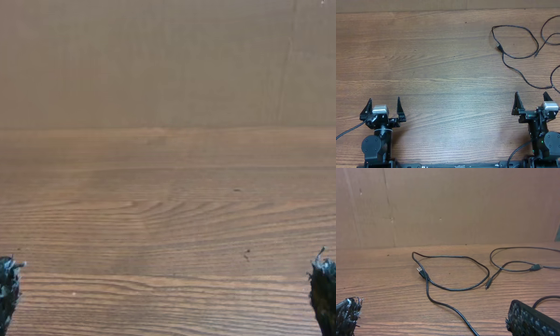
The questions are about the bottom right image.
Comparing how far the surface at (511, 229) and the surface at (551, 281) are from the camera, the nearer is the surface at (551, 281).
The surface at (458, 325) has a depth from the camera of 297 mm.
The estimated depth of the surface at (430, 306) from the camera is 338 mm.
